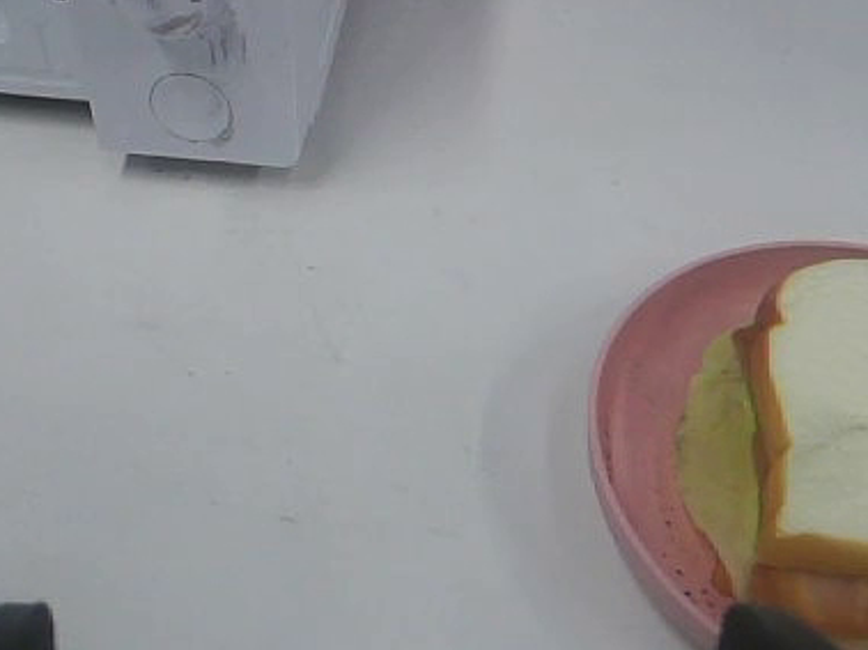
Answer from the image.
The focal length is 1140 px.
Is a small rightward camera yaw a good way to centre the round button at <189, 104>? no
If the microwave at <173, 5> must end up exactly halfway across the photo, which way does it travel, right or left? right
